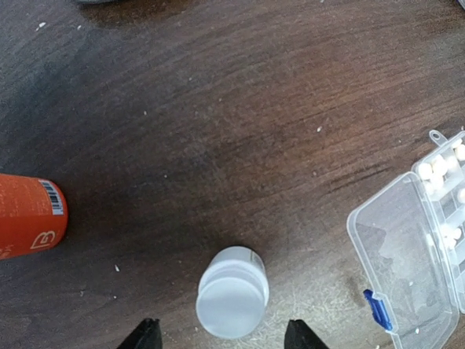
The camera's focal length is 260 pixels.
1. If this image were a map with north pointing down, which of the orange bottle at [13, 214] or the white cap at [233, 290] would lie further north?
the white cap
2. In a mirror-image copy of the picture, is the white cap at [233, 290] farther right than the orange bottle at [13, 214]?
no
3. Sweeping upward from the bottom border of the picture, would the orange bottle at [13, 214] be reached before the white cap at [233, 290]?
no
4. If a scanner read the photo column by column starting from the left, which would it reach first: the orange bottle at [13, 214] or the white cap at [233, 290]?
the orange bottle
